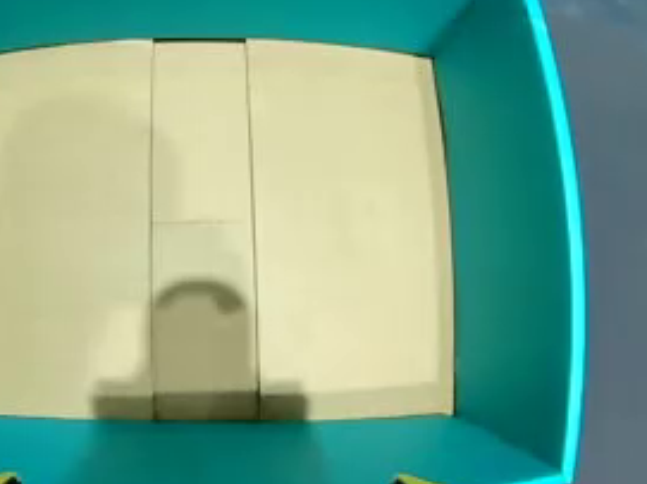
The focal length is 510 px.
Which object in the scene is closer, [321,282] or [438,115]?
[321,282]

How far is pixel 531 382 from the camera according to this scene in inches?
10.33

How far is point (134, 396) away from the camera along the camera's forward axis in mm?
304

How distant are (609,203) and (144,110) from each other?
0.40m

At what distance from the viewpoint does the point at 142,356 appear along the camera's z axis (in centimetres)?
30.8

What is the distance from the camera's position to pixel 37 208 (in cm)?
30.2

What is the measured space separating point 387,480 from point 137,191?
235 millimetres

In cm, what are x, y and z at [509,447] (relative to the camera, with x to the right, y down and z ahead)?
(11.5, 11.6, 27.0)

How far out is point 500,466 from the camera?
0.24 m

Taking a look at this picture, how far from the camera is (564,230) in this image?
0.24m

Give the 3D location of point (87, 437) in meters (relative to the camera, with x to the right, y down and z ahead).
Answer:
(-0.140, 0.117, 0.263)

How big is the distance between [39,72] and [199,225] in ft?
0.55

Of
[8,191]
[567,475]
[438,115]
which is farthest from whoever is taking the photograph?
[438,115]

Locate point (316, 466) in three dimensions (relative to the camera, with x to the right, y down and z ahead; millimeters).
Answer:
(-1, 115, 245)

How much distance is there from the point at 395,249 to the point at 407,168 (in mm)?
60

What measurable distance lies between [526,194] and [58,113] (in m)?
0.31

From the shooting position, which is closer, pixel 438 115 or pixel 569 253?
pixel 569 253

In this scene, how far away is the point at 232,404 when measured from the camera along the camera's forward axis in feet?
1.04

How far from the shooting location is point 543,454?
242 millimetres

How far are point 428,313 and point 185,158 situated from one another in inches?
7.88

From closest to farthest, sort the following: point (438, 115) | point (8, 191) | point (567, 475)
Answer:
point (567, 475), point (8, 191), point (438, 115)

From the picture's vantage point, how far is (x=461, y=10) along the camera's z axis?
0.31m
